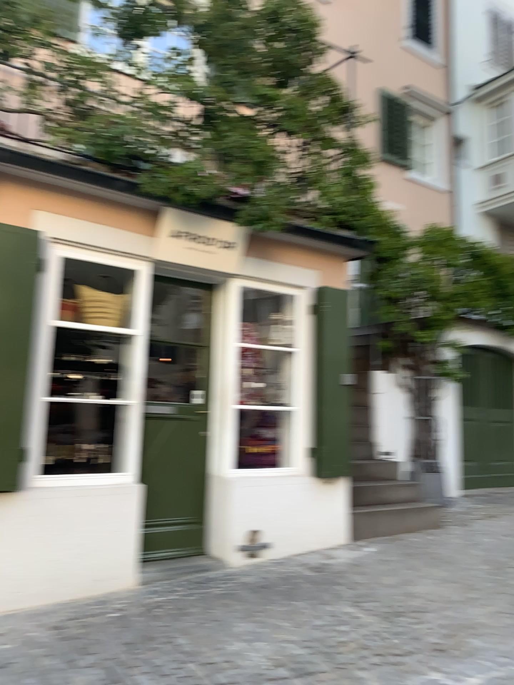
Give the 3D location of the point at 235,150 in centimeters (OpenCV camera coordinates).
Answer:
(-16, -144, 442)

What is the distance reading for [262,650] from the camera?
306 cm

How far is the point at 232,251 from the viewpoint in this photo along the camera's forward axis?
466cm

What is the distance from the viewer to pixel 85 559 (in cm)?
380

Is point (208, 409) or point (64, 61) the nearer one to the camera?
point (64, 61)

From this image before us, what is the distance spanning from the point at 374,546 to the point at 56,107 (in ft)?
14.1

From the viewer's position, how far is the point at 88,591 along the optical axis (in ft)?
12.3

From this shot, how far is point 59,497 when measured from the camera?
377cm

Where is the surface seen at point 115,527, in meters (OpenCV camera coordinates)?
(-0.98, 1.33, 3.96)

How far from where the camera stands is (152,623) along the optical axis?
3.31m

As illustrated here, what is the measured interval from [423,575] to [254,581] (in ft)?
4.19

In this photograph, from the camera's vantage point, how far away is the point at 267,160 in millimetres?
4445

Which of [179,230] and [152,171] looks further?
[179,230]

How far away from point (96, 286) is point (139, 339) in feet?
1.65

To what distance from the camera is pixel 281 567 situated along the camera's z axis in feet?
14.2

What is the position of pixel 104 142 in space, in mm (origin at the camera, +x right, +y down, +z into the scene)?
(-1022, -1304, 3846)

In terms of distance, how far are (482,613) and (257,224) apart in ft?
10.3

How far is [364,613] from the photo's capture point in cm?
356

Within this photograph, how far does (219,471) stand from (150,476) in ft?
1.80

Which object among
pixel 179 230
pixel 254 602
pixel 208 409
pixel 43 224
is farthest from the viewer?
pixel 208 409

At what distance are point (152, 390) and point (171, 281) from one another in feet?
3.09

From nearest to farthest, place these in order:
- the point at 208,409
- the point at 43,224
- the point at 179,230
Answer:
the point at 43,224
the point at 179,230
the point at 208,409
